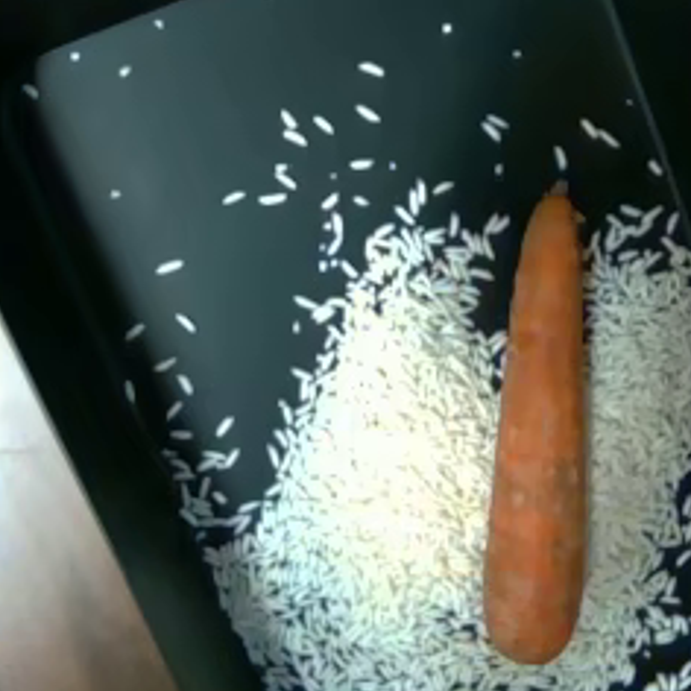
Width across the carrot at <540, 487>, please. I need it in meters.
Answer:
About 0.022 meters
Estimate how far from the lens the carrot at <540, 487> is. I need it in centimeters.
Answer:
About 25.5 centimeters
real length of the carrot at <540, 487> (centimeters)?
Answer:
About 12.8 centimeters
